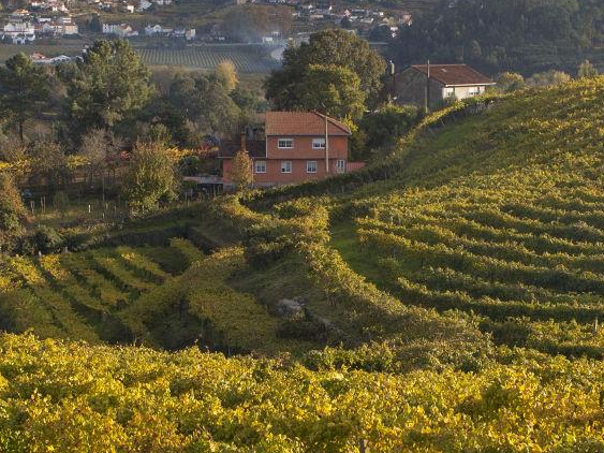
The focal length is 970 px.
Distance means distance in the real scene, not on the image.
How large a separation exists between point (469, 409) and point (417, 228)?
15971mm

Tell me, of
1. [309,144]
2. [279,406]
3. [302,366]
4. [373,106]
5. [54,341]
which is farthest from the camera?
[373,106]

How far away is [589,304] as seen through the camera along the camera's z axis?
2210 cm

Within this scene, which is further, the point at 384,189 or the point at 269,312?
the point at 384,189

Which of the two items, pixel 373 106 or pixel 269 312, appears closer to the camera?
pixel 269 312

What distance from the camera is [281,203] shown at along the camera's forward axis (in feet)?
128

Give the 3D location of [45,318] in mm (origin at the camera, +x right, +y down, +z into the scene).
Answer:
(-7731, 2690, 30087)

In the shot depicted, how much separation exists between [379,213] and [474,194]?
310 cm

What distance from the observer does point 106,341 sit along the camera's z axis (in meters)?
28.4

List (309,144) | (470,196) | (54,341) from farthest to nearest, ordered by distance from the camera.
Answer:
(309,144) > (470,196) > (54,341)

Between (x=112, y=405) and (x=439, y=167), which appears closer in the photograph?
(x=112, y=405)

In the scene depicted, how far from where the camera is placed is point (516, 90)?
2112 inches

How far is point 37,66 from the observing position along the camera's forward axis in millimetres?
55427

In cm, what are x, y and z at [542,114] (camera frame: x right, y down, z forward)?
(1035, -486, 4136)

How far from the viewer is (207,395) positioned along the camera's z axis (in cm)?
1444

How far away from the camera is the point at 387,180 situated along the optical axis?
4013cm

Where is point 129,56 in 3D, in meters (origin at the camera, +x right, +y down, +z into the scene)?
(-9.45, -9.41, 52.99)

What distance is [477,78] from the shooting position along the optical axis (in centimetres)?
7318

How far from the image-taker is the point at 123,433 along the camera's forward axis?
11302 millimetres

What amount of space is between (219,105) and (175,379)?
46954 millimetres

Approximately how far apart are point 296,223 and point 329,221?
1.33 metres

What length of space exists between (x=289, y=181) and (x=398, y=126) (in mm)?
9008

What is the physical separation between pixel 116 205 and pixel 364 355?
2676cm
